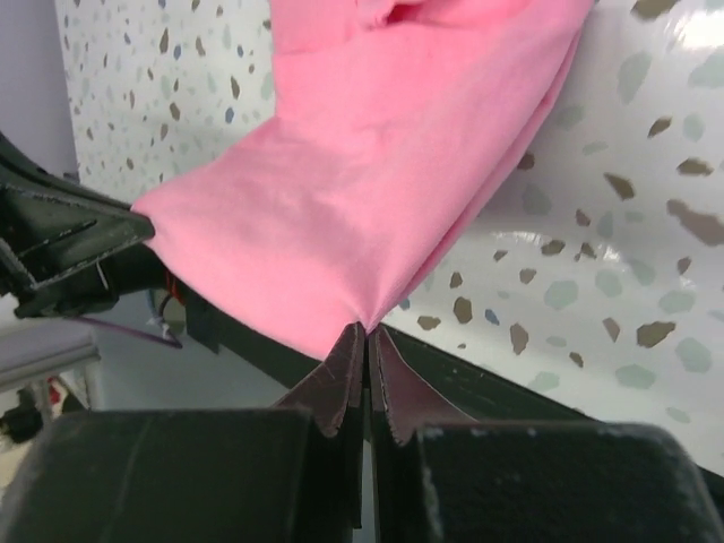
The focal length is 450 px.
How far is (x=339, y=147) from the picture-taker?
0.30m

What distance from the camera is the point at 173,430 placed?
3.3 cm

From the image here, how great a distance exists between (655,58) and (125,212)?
30.5 centimetres

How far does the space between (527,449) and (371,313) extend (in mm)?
123

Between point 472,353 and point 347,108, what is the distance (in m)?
0.19

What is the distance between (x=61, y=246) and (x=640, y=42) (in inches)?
13.51

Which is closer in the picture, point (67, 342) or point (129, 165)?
point (129, 165)

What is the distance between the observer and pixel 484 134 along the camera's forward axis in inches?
8.34

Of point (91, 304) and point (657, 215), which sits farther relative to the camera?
point (91, 304)

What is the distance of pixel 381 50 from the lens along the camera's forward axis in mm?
279

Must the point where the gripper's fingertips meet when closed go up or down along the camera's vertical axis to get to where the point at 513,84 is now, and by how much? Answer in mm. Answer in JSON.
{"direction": "up", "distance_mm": 112}

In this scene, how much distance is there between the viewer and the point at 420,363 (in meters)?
0.33

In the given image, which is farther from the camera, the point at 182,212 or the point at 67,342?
the point at 67,342

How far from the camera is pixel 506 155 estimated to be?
217mm

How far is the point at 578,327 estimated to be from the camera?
25.6 centimetres

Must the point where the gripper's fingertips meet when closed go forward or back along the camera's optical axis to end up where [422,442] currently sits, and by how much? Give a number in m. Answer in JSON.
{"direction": "back", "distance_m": 0.116}

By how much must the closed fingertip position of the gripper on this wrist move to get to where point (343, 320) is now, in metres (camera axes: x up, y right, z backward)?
(0.002, -0.009, -0.021)

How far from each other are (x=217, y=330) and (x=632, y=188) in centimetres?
42.7

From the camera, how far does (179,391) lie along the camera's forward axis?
1.991 ft

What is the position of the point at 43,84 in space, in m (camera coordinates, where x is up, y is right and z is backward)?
(0.273, -0.461, -0.618)

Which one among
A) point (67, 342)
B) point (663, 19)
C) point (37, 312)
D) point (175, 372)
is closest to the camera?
point (663, 19)

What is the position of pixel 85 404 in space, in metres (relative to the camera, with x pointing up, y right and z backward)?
(-0.264, -0.600, -0.923)

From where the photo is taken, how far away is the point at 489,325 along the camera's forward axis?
292 millimetres

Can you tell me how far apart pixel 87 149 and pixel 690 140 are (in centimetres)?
70.5

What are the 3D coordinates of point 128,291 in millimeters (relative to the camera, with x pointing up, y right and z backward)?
(-14, -269, -490)

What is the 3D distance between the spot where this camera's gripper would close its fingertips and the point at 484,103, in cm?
13.7

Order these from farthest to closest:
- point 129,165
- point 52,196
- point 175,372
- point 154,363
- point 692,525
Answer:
point 154,363
point 175,372
point 129,165
point 52,196
point 692,525
